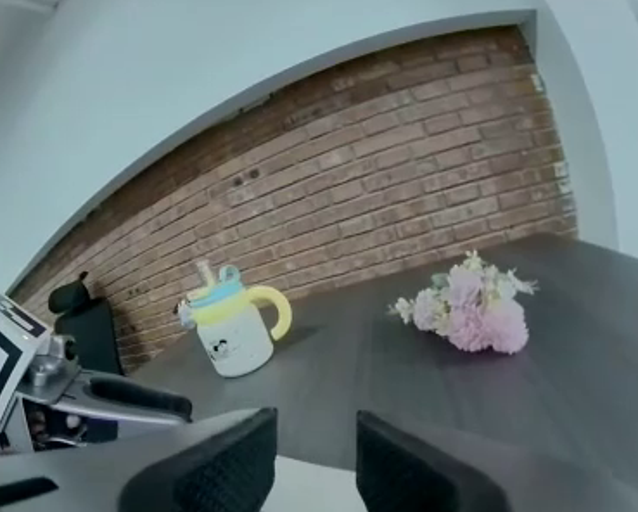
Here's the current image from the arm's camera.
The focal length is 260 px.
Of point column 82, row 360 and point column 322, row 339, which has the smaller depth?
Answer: point column 322, row 339
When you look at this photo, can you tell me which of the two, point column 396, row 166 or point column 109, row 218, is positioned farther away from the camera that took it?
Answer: point column 109, row 218
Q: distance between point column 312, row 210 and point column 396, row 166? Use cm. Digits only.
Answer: 31.1
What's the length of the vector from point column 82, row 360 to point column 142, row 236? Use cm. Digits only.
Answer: 76.7
